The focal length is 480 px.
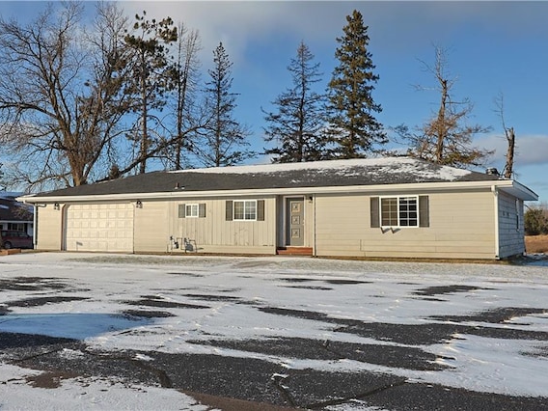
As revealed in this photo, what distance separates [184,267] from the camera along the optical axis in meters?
13.9

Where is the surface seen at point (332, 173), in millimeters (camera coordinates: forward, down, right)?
(18146, -1226, 2216)

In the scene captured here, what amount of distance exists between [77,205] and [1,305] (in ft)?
44.4

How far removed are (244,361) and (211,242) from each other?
13.5 metres

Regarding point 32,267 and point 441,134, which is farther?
point 441,134

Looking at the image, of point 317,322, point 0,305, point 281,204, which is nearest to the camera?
point 317,322

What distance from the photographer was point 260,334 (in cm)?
570

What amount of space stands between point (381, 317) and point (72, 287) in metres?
6.36

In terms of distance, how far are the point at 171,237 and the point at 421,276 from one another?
34.3 feet

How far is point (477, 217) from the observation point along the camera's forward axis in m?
14.5

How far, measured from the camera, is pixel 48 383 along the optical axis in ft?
13.1

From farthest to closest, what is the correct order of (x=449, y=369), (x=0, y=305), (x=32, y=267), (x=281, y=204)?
(x=281, y=204)
(x=32, y=267)
(x=0, y=305)
(x=449, y=369)

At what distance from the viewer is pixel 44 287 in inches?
394

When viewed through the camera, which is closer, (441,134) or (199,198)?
(199,198)

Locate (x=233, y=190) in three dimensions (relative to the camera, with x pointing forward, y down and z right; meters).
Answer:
(17.28, -0.54, -1.44)

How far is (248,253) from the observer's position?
1745 cm

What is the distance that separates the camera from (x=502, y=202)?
595 inches

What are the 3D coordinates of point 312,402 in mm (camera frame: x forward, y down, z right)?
(3561, 1468, 284)

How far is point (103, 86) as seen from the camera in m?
29.8

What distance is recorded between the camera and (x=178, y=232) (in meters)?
18.6

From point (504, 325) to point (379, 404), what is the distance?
346cm

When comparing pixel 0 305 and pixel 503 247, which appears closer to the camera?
pixel 0 305

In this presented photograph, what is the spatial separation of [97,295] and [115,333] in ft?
10.4
